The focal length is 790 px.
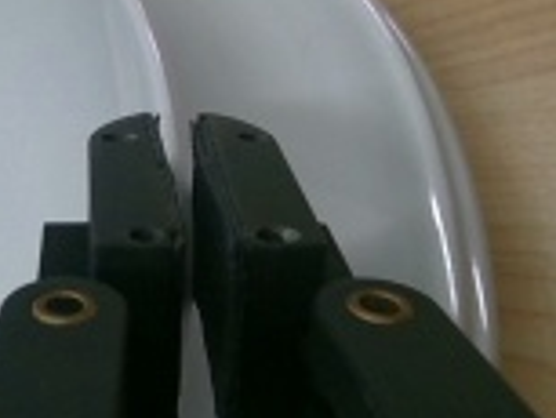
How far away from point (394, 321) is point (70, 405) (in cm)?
3.0

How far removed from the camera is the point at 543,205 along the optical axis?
0.414 feet

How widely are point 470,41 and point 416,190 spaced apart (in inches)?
1.98

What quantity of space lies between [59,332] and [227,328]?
1.9cm

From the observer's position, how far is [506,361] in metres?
0.117

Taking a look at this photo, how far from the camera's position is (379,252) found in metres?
0.101

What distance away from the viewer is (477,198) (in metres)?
0.119

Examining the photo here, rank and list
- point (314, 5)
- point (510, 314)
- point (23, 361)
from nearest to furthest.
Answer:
point (23, 361) < point (510, 314) < point (314, 5)

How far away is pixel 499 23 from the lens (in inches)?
5.48

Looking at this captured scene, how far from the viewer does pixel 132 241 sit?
0.249 feet

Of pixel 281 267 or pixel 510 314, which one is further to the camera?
pixel 510 314

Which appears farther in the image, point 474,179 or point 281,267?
point 474,179

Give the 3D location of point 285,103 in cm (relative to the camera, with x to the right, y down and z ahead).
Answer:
(0.1, -1.7, 12.9)

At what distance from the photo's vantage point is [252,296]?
0.250 feet

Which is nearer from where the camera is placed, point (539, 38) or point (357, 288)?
point (357, 288)

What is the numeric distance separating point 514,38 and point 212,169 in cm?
6.9

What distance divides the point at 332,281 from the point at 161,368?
0.061 feet

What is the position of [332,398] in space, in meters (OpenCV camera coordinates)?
(0.004, 0.016, 0.071)

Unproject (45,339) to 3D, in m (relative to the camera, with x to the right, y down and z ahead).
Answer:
(-0.019, 0.011, 0.064)

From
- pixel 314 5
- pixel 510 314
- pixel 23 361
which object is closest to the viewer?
pixel 23 361

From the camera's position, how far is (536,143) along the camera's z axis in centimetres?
13.0

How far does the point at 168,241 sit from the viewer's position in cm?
7.7
